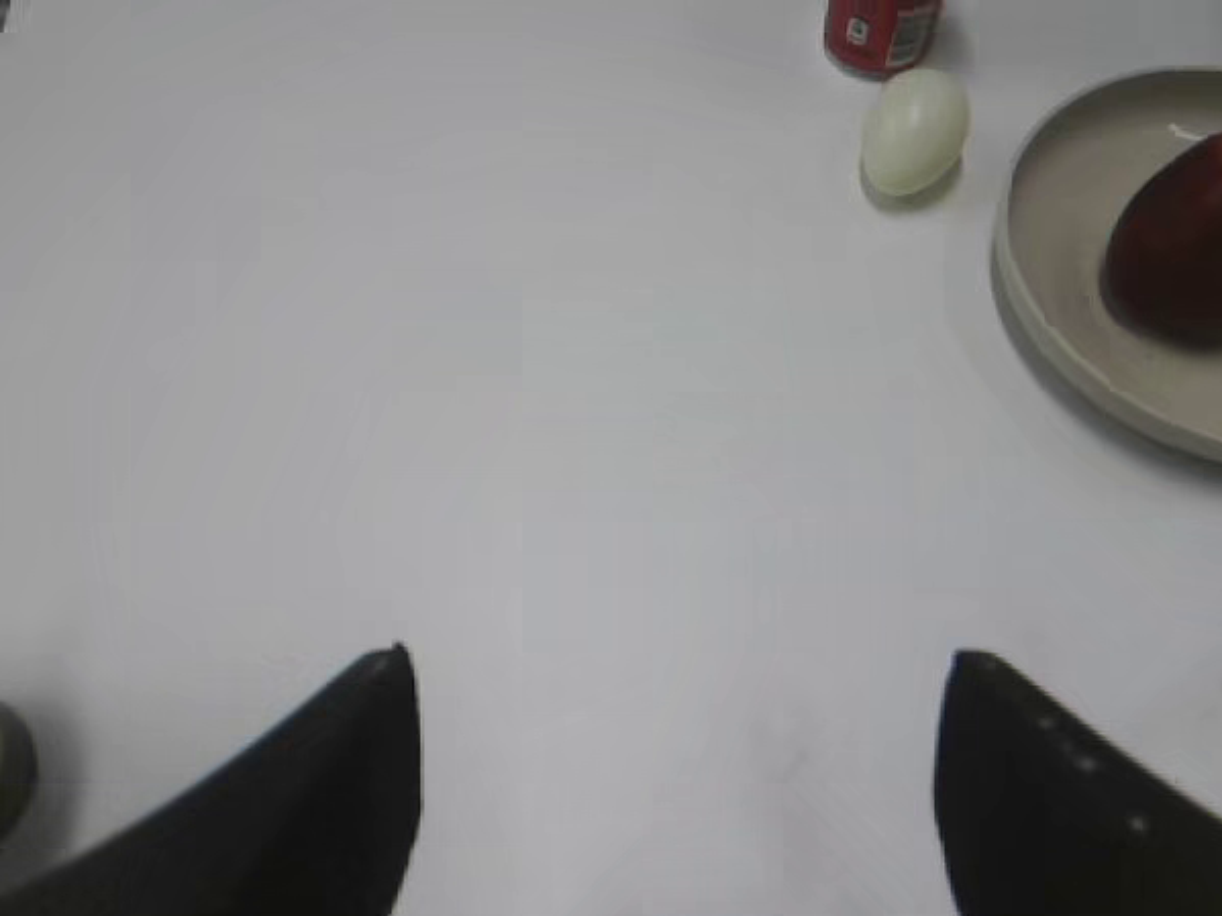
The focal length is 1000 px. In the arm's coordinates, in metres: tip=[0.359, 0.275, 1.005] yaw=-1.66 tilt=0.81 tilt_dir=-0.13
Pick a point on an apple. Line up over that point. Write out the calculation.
Apple: at (1204, 237)
Where the gripper would land: (627, 874)
Offset right in the image ≈ 0.212 m
Offset up in the image ≈ 0.224 m
Image right, in the arm's axes = (cos(yaw), sin(yaw)) = (cos(-1.66), sin(-1.66)) = (-0.089, -0.996)
Image up, in the arm's axes = (-sin(yaw), cos(yaw)) = (0.996, -0.089)
Move = offset right * image right + offset up * image up = 0.212 * (-0.089, -0.996) + 0.224 * (0.996, -0.089) = (0.204, -0.231) m
Goal = tip + move = (0.359, 0.275) + (0.204, -0.231) = (0.563, 0.044) m
Distance to move = sqrt(0.204^2 + (-0.231)^2) = 0.308 m
Lined up before the move (within 0.02 m)? 0.308 >= 0.02, so no
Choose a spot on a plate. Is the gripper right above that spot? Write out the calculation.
Plate: at (1063, 304)
Where the gripper would land: (627, 874)
Offset right in the image ≈ 0.180 m
Offset up in the image ≈ 0.228 m
Image right, in the arm's axes = (cos(yaw), sin(yaw)) = (cos(-1.66), sin(-1.66)) = (-0.089, -0.996)
Image up, in the arm's axes = (-sin(yaw), cos(yaw)) = (0.996, -0.089)
Move = offset right * image right + offset up * image up = 0.180 * (-0.089, -0.996) + 0.228 * (0.996, -0.089) = (0.211, -0.200) m
Goal = tip + move = (0.359, 0.275) + (0.211, -0.200) = (0.570, 0.075) m
Distance to move = sqrt(0.211^2 + (-0.200)^2) = 0.291 m
Lined up (within 0.02 m)? 0.291 >= 0.02, so no
